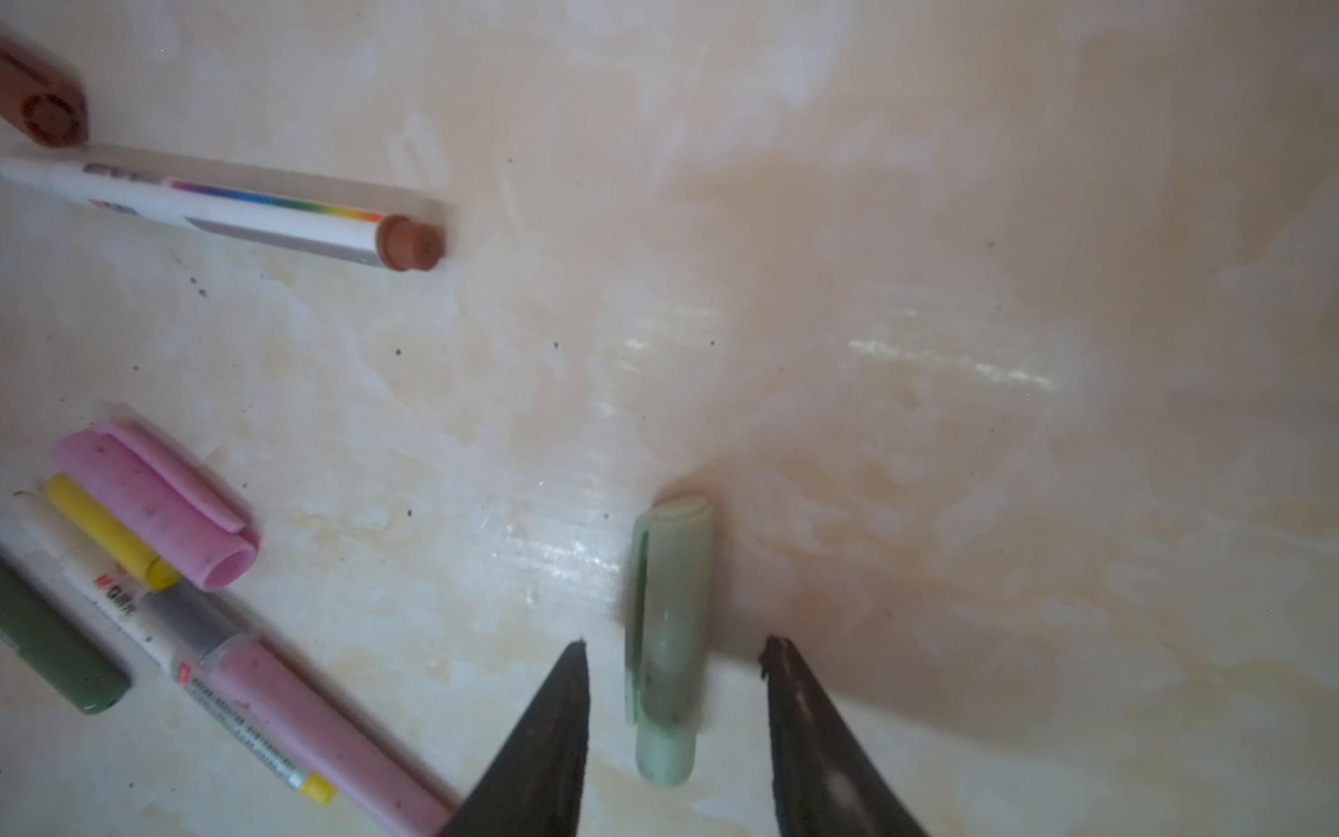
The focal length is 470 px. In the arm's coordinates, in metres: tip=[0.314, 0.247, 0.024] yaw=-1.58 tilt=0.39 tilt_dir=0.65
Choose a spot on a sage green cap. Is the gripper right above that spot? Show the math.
Sage green cap: pixel (670, 579)
Where the gripper would land: (672, 662)
Offset right in the picture ≈ 0.000 m
Offset up in the picture ≈ 0.017 m
Picture right, in the arm's axes = (cos(yaw), sin(yaw)) = (cos(-1.58), sin(-1.58)) = (-0.009, -1.000)
Picture up, in the arm's axes = (-sin(yaw), cos(yaw)) = (1.000, -0.009)
Move = offset right · picture right + offset up · picture up = 0.000 · (-0.009, -1.000) + 0.017 · (1.000, -0.009) = (0.017, 0.000) m
Target = tip + move = (0.314, 0.247) + (0.017, 0.000) = (0.331, 0.247) m
Length of the move = √(0.017² + 0.000²) = 0.017 m
Lined up (within 0.02 m)? 0.017 < 0.02, so yes
